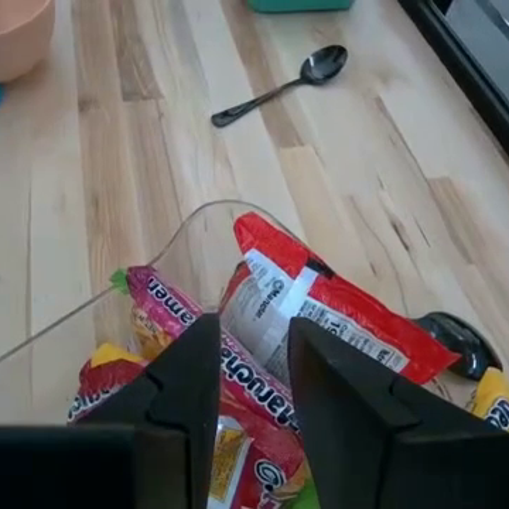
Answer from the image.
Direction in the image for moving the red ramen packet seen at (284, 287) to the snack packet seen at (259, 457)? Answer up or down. down
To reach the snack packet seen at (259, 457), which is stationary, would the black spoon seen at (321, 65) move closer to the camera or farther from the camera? closer
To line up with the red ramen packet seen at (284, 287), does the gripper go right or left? right
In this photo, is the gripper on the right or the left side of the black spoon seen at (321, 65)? left
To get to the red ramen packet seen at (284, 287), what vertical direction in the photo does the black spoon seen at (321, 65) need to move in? down
